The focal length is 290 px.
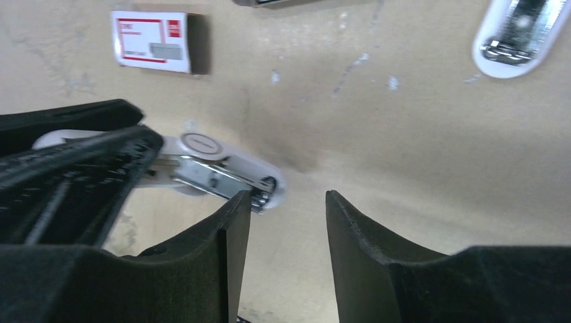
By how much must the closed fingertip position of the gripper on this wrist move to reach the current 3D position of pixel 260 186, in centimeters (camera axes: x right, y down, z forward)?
(-1.5, -0.4, 1.2)

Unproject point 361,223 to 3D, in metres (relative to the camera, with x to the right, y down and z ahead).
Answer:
(0.024, 0.019, 0.099)

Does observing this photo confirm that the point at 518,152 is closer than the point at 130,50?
Yes

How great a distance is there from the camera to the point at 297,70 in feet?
0.578

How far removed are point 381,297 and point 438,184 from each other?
122 mm

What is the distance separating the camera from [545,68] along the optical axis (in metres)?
0.128

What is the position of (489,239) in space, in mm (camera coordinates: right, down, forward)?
(111, 41, 161)

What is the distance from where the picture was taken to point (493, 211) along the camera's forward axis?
15.5 cm

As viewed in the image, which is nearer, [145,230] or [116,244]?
[145,230]

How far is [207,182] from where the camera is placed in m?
0.153

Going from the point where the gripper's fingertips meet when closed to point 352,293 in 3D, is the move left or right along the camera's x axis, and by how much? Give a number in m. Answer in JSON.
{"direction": "right", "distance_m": 0.020}

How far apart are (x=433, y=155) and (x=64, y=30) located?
31.4 centimetres

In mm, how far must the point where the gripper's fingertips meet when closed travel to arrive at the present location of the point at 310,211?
60

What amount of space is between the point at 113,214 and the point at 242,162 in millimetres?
68

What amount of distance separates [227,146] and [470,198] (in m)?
0.138

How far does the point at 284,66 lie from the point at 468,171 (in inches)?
4.73

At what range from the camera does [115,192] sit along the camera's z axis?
0.118m

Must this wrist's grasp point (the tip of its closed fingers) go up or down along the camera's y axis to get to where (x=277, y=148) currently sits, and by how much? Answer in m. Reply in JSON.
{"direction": "up", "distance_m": 0.027}

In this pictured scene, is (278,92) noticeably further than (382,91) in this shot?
Yes

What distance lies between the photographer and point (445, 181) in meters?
0.161

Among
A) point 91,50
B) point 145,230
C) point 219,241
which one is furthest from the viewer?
point 145,230

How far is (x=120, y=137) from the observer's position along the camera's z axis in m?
0.110

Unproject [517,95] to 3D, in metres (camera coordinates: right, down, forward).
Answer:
(0.106, -0.033, 0.135)

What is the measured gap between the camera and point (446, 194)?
0.163 meters

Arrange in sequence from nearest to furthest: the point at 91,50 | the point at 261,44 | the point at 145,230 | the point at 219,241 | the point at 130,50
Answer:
1. the point at 219,241
2. the point at 261,44
3. the point at 130,50
4. the point at 91,50
5. the point at 145,230

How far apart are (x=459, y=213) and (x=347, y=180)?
0.216 feet

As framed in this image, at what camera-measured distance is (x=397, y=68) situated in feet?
0.502
